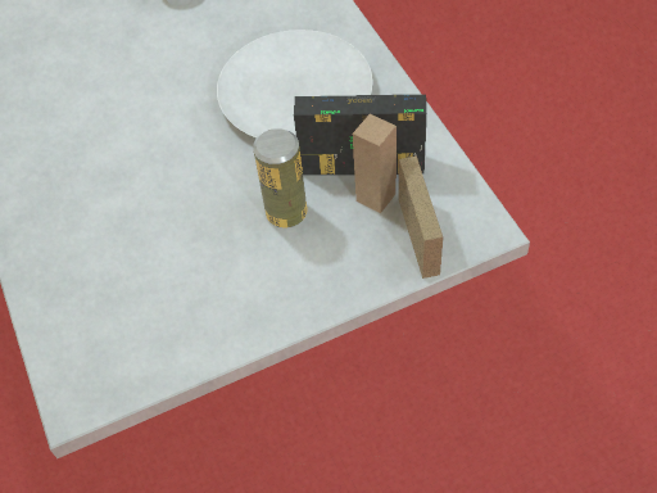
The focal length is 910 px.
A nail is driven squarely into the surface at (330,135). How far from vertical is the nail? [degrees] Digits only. 90
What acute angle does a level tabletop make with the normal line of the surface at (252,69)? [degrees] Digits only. 68
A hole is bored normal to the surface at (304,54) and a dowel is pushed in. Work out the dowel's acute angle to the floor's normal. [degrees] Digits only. 21
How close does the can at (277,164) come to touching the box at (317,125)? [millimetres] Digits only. 35
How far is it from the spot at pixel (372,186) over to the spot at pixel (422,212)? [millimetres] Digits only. 93
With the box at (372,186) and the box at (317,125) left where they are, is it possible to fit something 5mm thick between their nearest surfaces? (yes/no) Yes.
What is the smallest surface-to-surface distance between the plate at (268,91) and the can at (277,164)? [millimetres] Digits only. 70
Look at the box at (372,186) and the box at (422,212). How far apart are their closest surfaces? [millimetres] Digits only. 7
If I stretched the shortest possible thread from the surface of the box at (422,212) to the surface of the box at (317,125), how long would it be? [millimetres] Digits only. 36
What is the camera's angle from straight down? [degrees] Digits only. 35
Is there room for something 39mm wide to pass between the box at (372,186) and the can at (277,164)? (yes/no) Yes.
